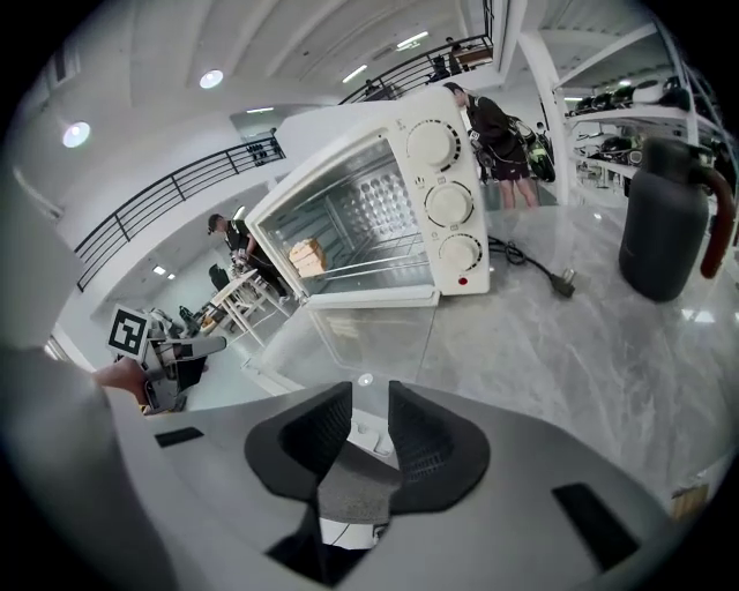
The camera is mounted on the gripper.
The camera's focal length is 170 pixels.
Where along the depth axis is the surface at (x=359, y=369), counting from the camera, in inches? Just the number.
9.7

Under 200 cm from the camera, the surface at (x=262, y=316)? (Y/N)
N.

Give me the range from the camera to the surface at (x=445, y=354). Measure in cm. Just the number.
20.8

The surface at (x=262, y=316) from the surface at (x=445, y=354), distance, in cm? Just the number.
301.9

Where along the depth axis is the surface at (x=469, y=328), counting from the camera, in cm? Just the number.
21.9

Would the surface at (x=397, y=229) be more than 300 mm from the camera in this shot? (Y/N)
Y.

